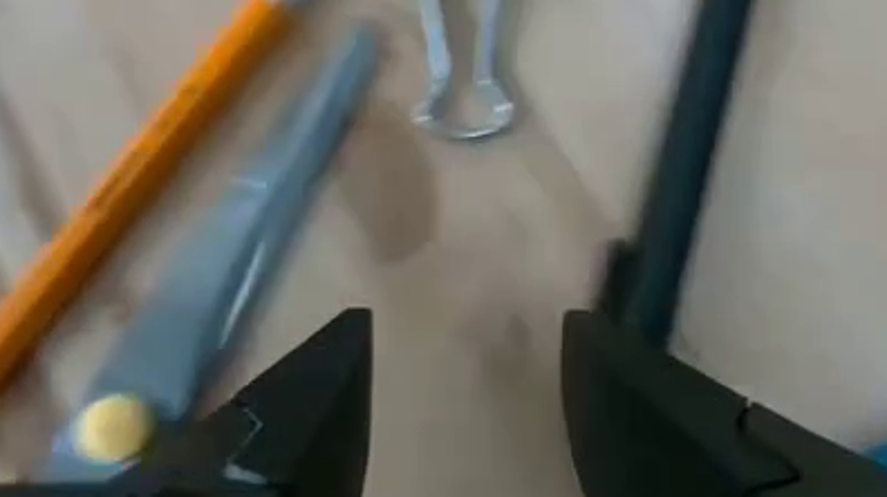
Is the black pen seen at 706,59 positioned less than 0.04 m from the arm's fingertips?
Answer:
No.
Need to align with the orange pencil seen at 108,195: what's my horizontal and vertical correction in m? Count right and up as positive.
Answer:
-0.060, 0.019
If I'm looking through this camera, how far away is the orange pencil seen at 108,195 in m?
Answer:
0.119
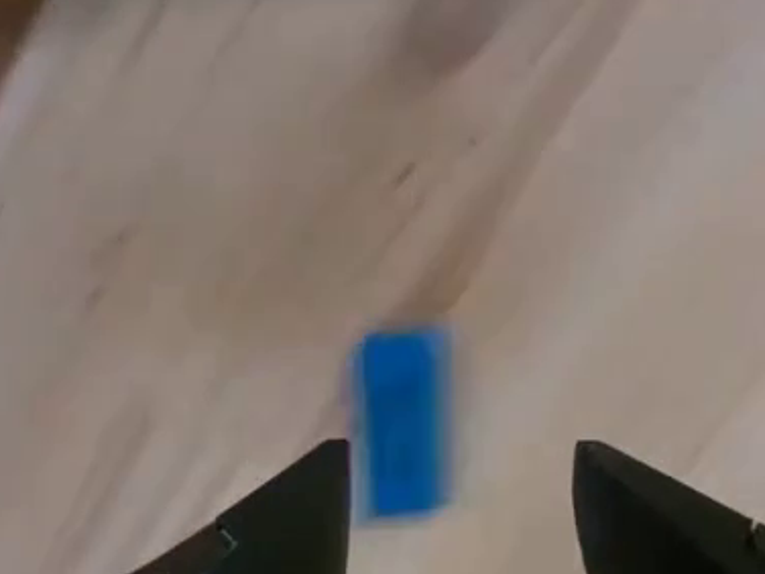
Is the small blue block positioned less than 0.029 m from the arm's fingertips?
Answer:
No.
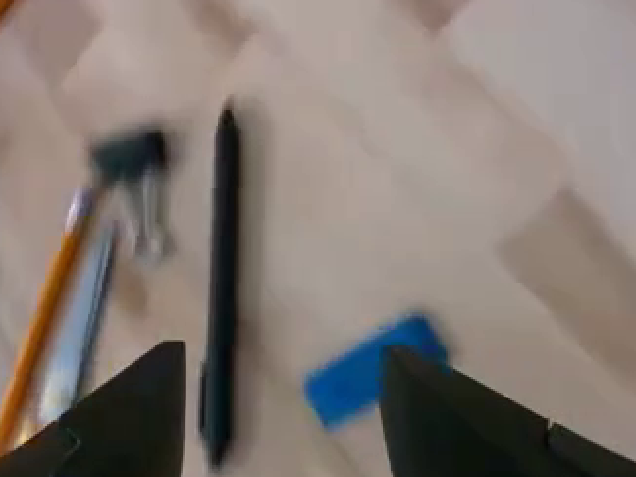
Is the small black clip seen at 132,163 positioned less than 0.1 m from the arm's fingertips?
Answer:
No.
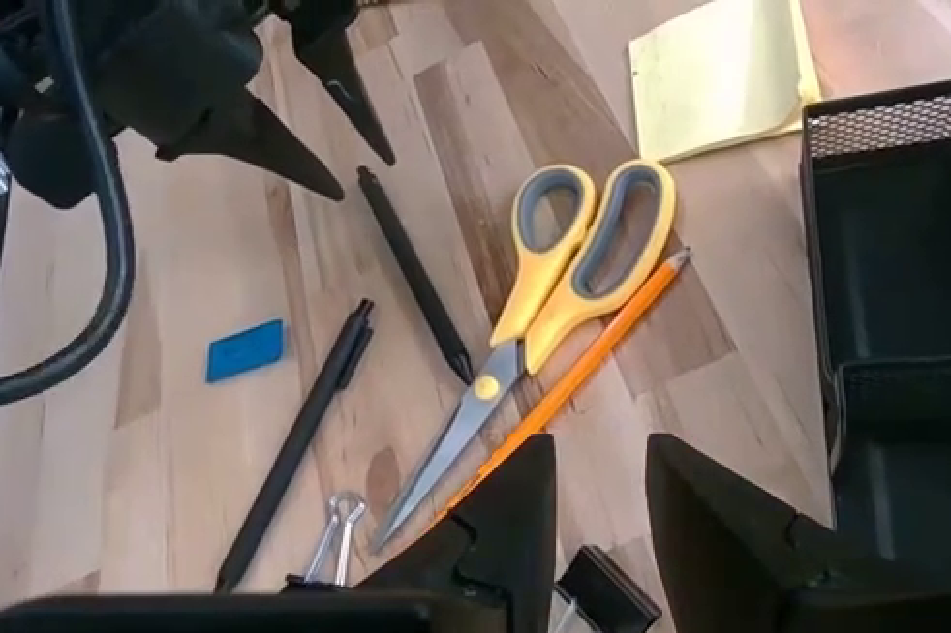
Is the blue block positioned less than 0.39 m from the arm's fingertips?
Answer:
Yes.
